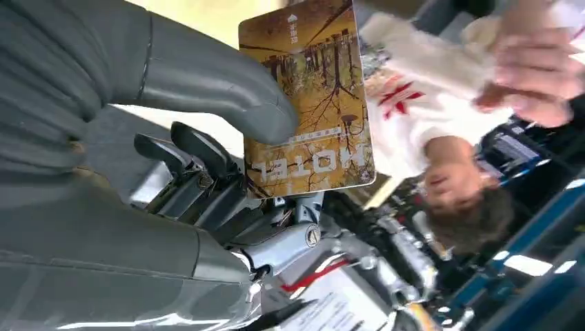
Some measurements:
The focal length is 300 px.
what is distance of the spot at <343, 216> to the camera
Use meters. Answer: It's about 1.98 meters away.
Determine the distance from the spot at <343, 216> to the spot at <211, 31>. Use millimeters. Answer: roughly 1702 millimeters
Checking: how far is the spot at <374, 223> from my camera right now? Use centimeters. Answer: 196 centimeters.
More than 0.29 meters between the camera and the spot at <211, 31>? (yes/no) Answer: yes
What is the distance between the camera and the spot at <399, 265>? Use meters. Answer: Depth: 1.78 meters.
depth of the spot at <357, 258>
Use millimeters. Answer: Somewhere near 1789 millimeters.
